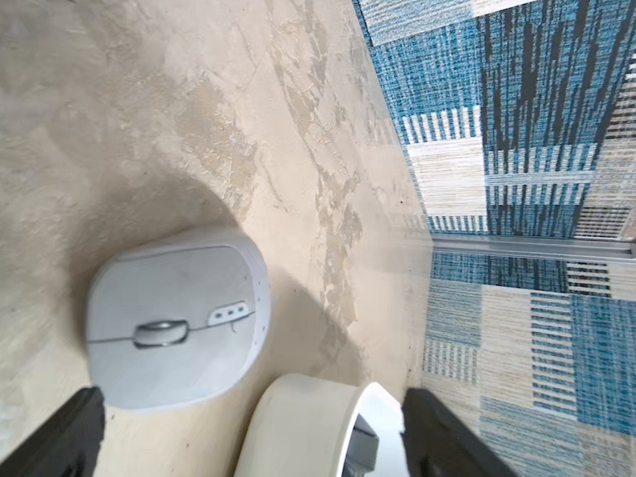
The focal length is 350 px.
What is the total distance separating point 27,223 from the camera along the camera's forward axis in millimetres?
98

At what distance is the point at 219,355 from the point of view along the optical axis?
134 mm

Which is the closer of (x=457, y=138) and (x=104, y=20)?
(x=104, y=20)

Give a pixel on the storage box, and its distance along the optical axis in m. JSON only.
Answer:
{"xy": [293, 444], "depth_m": 0.194}

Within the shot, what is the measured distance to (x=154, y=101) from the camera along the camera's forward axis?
0.454 feet

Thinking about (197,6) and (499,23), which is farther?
(499,23)

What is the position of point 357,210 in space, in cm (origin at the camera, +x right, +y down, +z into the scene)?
(3.8, -2.9, 38.4)

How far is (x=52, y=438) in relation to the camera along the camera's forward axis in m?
0.07

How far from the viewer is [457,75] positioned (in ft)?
1.56

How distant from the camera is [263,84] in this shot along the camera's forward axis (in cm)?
21.4

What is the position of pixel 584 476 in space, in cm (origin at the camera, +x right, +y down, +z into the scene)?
(42.5, 36.0, 70.0)

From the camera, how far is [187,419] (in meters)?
0.17

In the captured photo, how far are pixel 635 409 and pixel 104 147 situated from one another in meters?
0.89

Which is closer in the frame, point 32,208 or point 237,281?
point 32,208

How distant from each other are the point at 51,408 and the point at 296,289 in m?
0.17

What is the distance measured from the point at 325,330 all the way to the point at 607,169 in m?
0.54

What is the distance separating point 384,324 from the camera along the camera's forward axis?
497 mm

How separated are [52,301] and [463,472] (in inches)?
4.83

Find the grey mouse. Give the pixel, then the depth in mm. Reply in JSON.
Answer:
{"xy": [176, 321], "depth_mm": 121}
